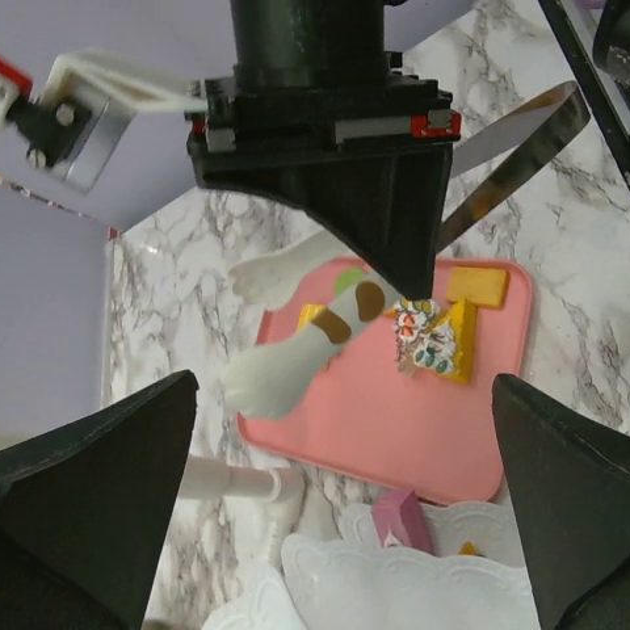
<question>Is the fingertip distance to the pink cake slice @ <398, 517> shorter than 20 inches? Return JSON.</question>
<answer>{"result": true}</answer>
